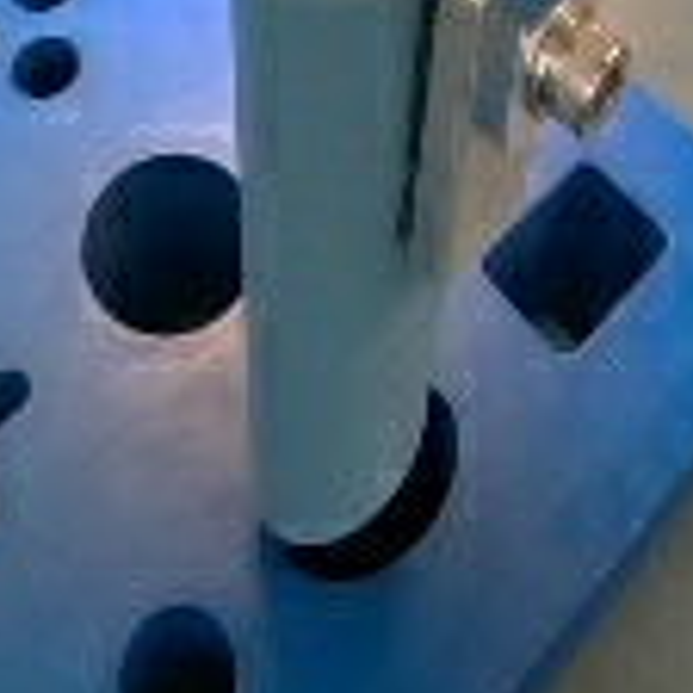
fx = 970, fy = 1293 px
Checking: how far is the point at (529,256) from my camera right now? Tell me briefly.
Somewhere near 25.8 centimetres.
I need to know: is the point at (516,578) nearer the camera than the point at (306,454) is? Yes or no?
no
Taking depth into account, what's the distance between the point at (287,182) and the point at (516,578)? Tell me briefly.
Estimated: 9.7 centimetres.
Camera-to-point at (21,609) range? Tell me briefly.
19.0 centimetres or so.
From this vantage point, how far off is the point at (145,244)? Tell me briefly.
Maybe 26.0 centimetres.
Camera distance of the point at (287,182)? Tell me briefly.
13.0 centimetres or so.
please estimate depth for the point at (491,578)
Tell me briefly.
That's 20.0 centimetres.
